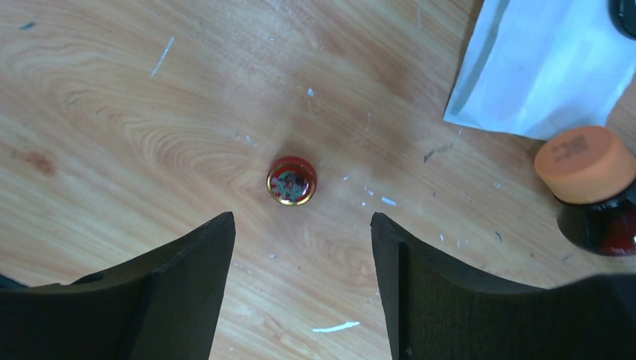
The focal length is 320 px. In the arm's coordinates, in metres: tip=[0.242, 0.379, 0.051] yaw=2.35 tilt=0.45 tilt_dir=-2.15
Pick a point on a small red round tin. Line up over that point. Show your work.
Small red round tin: at (292, 179)
Going straight down, the gripper lands at: (307, 200)
Gap right in the image ≈ -0.007 m
Gap up in the image ≈ 0.011 m
Image right, in the arm's axes = (cos(yaw), sin(yaw)) = (cos(2.35), sin(2.35)) = (-0.703, 0.711)
Image up, in the arm's axes = (-sin(yaw), cos(yaw)) = (-0.711, -0.703)
Move = gap right × image right + gap up × image up = -0.007 × (-0.703, 0.711) + 0.011 × (-0.711, -0.703) = (-0.003, -0.013) m
New position = tip + move = (0.242, 0.379) + (-0.003, -0.013) = (0.239, 0.366) m
Distance to move = √((-0.003)² + (-0.013)²) = 0.013 m
Lined up before the move (within 0.02 m)? 0.013 < 0.02, so yes
